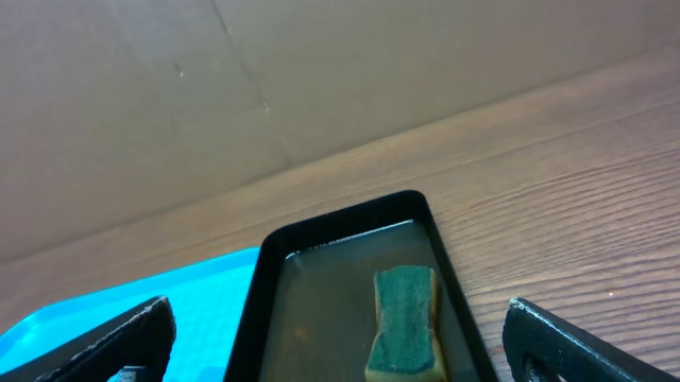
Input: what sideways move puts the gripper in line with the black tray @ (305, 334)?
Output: Approximately 1.2in to the left.
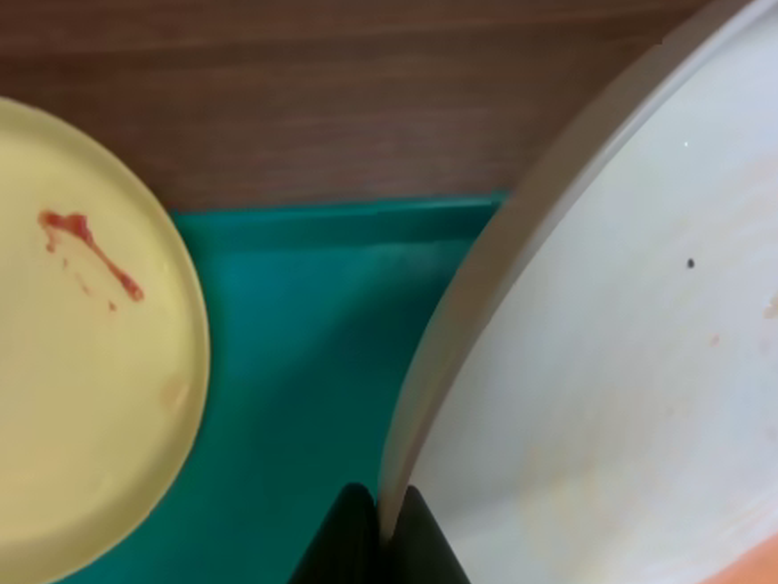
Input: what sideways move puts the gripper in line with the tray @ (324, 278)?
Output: Approximately 0.9in to the left.
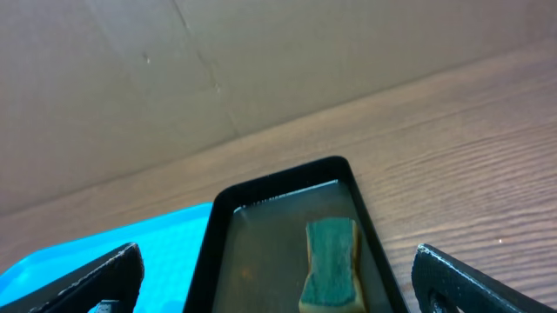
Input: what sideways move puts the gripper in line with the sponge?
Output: Approximately 1.8in to the right.
